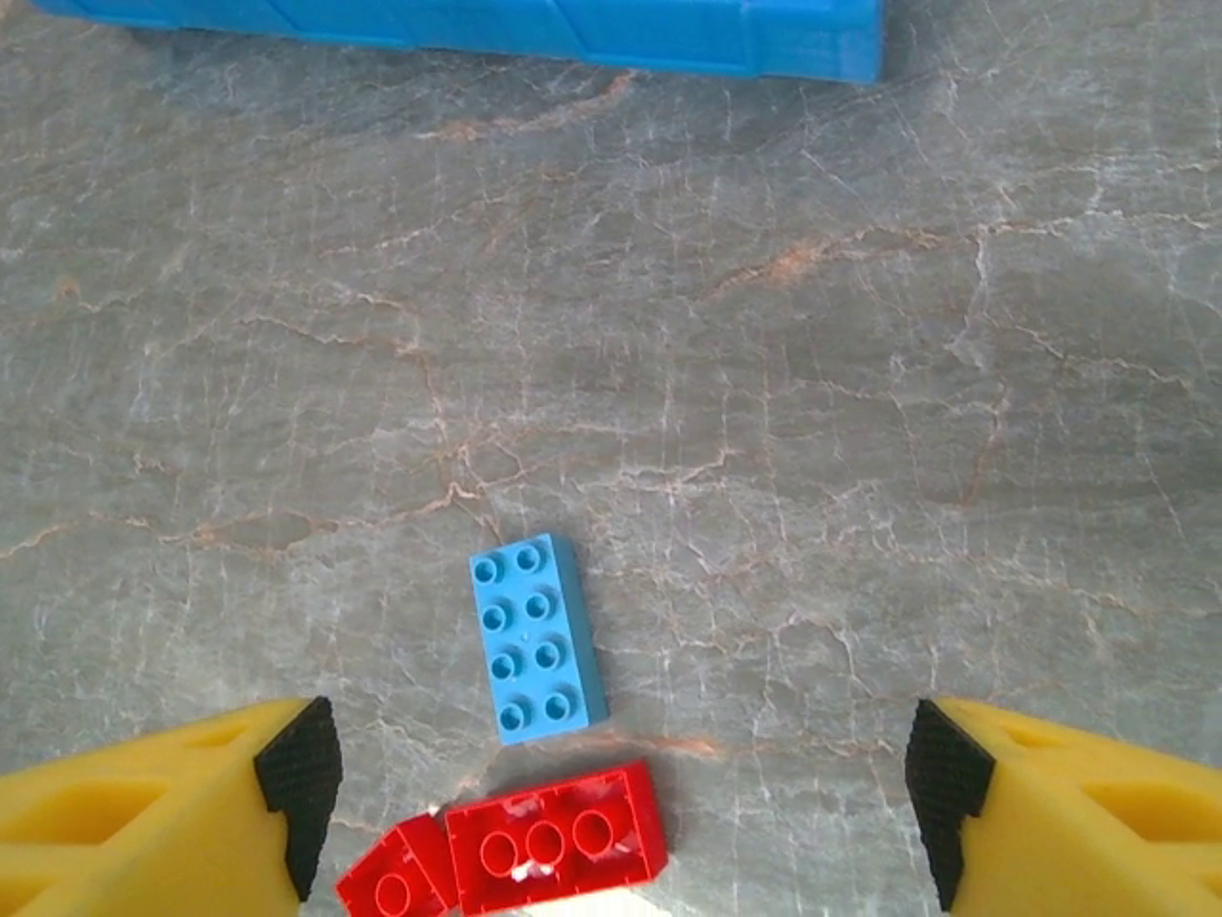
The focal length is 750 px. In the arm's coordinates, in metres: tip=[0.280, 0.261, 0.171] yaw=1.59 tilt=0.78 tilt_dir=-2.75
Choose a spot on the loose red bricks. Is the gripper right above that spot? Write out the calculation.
Loose red bricks: pixel (556, 841)
Spot straight below the gripper: (790, 685)
Error right in the picture ≈ -0.073 m
Error up in the picture ≈ -0.047 m
Picture right, in the arm's axes = (cos(yaw), sin(yaw)) = (cos(1.59), sin(1.59)) = (-0.019, 1.000)
Picture up, in the arm's axes = (-sin(yaw), cos(yaw)) = (-1.000, -0.019)
Move = error right × picture right + error up × picture up = -0.073 × (-0.019, 1.000) + (-0.047) × (-1.000, -0.019) = (0.048, -0.072) m
Goal = tip + move = (0.280, 0.261) + (0.048, -0.072) = (0.328, 0.189) m
Distance to move = √(0.048² + (-0.072)²) = 0.087 m
Lined up (within 0.02 m)? 0.087 ≥ 0.02, so no
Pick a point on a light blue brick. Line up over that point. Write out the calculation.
Light blue brick: pixel (537, 637)
Spot straight below the gripper: (790, 685)
Error right in the picture ≈ -0.079 m
Error up in the picture ≈ 0.016 m
Picture right, in the arm's axes = (cos(yaw), sin(yaw)) = (cos(1.59), sin(1.59)) = (-0.019, 1.000)
Picture up, in the arm's axes = (-sin(yaw), cos(yaw)) = (-1.000, -0.019)
Move = error right × picture right + error up × picture up = -0.079 × (-0.019, 1.000) + 0.016 × (-1.000, -0.019) = (-0.014, -0.079) m
Goal = tip + move = (0.280, 0.261) + (-0.014, -0.079) = (0.266, 0.182) m
Distance to move = √((-0.014)² + (-0.079)²) = 0.080 m
Lined up to begin with (within 0.02 m)? 0.080 ≥ 0.02, so no
